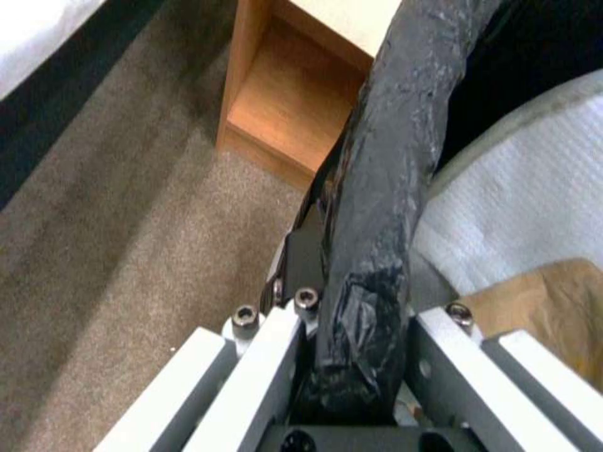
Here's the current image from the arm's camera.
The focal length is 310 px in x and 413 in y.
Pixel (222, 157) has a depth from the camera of 23.8 inches.
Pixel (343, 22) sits 15.9 inches from the camera.
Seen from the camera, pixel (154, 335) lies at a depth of 17.6 inches.
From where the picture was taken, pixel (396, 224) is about 2.9 inches away.
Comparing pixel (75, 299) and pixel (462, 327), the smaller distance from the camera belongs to pixel (462, 327).
